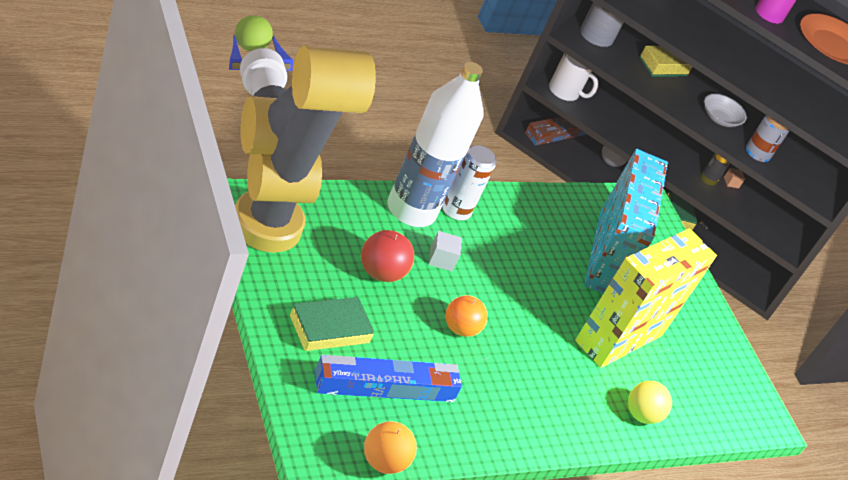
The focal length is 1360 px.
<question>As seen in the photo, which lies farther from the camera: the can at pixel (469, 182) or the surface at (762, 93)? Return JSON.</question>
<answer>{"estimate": "surface at (762, 93)"}</answer>
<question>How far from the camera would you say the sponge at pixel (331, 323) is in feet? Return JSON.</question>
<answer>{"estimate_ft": 6.7}</answer>
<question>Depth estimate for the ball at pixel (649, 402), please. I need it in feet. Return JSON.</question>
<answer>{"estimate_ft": 6.8}</answer>
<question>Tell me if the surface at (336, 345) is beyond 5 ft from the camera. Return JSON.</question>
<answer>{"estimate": true}</answer>
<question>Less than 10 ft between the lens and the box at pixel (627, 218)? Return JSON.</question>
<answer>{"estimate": true}</answer>
